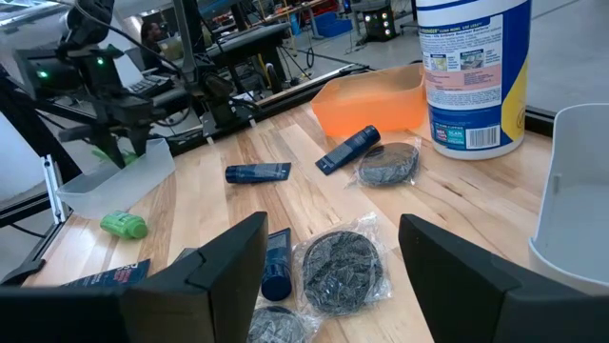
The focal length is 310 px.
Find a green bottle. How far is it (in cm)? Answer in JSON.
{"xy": [124, 224], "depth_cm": 46.1}
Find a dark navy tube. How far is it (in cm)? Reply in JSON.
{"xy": [366, 137], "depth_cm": 46.4}
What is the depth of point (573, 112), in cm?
26.7
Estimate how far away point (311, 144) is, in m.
0.558
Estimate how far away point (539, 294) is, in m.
0.056
